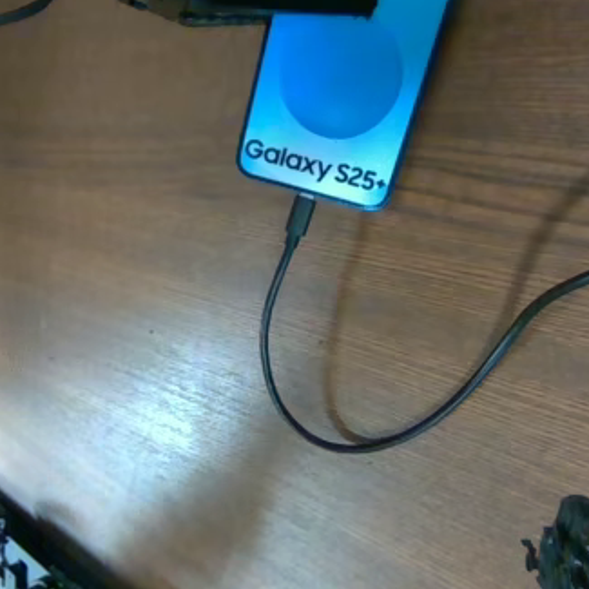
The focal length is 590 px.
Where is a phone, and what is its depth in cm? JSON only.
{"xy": [345, 64], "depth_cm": 27.0}
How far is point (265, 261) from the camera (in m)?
0.338
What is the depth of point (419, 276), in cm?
27.9
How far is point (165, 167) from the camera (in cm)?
38.4
